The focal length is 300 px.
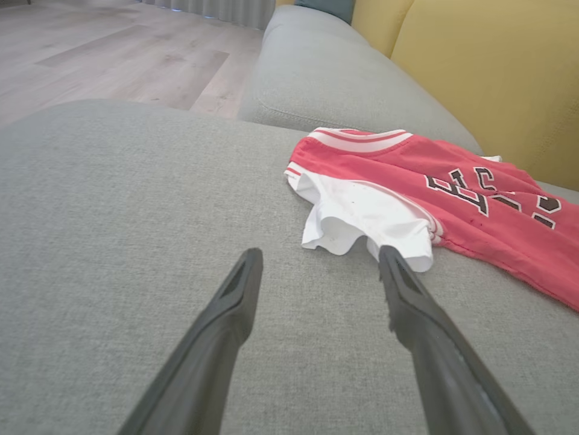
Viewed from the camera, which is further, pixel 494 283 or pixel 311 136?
pixel 311 136

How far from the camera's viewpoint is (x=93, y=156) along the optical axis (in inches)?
11.02

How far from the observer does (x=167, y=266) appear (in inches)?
7.65

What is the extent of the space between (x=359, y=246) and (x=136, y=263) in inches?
6.19

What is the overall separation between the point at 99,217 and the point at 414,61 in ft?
4.300

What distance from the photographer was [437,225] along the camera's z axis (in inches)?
9.38

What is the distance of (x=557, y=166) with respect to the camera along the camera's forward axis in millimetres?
566

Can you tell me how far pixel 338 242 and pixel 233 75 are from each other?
1.835 m

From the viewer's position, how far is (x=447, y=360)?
0.059m

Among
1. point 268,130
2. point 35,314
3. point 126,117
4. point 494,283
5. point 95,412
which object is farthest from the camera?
point 268,130

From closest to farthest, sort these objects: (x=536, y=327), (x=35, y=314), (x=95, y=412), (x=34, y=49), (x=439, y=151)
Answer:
(x=95, y=412) → (x=35, y=314) → (x=536, y=327) → (x=439, y=151) → (x=34, y=49)

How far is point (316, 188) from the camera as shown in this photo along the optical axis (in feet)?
0.789

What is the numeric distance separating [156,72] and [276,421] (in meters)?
1.793

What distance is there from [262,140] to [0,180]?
0.237 m

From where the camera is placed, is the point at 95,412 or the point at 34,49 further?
the point at 34,49

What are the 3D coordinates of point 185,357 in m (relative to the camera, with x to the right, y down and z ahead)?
(-0.023, 0.031, 0.066)

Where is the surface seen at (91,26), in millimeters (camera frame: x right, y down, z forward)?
(-1302, -1259, 2045)

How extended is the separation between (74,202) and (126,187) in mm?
36

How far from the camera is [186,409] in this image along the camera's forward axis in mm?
56

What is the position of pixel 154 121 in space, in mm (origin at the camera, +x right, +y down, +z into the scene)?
(-155, -111, 359)

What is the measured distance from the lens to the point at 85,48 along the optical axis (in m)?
1.675

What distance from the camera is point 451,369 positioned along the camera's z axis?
5.7cm

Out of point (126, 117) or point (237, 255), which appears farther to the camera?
point (126, 117)
